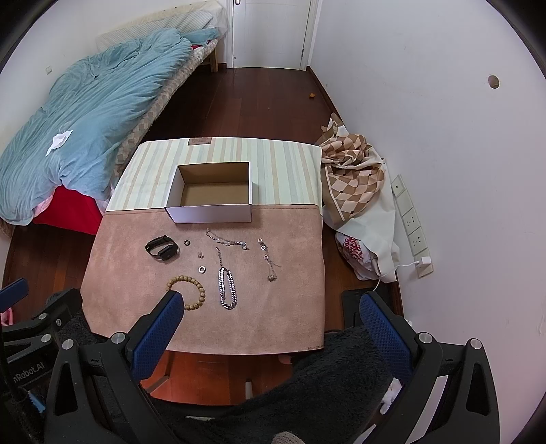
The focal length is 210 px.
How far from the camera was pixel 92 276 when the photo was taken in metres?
0.36

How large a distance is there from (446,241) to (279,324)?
61.0cm

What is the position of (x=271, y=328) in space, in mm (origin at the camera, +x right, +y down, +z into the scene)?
(0, 180, 365)

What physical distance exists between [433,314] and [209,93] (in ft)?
7.11

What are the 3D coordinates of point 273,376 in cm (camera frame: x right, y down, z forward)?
(0.9, 55.4, 67.2)

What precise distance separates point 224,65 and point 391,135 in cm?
214.0

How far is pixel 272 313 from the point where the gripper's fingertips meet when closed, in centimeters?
27.6

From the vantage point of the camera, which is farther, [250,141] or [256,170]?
[250,141]

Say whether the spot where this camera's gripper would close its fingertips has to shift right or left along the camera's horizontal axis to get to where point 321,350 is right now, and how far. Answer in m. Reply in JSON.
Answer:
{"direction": "right", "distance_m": 0.097}

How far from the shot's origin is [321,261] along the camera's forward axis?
43.7 cm

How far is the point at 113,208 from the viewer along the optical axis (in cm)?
45.1

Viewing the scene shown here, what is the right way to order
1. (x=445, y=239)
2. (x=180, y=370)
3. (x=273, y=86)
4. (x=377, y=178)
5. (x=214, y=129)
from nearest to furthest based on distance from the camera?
(x=445, y=239) < (x=180, y=370) < (x=377, y=178) < (x=214, y=129) < (x=273, y=86)

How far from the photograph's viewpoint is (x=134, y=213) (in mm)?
451

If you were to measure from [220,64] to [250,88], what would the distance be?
30.96 inches

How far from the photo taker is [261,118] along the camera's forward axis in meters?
1.37

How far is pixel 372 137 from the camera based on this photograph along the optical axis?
96.1 cm

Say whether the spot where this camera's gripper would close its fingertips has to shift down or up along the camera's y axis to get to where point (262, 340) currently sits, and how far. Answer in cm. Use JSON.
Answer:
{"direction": "down", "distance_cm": 16.3}

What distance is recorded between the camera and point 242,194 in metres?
0.49

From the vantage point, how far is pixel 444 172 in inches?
20.14

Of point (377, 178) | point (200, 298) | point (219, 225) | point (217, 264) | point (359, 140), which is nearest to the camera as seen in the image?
point (200, 298)

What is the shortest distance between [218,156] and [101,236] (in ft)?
1.29

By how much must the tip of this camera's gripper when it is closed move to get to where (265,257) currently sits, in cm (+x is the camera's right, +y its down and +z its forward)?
(-1.3, 1.5, 30.0)

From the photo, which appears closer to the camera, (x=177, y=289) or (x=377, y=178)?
(x=177, y=289)

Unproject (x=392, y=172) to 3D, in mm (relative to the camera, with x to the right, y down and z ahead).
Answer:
(558, -273, 830)

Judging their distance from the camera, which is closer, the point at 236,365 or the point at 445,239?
the point at 445,239

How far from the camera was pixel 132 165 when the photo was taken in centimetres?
52.4

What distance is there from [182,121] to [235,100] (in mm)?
484
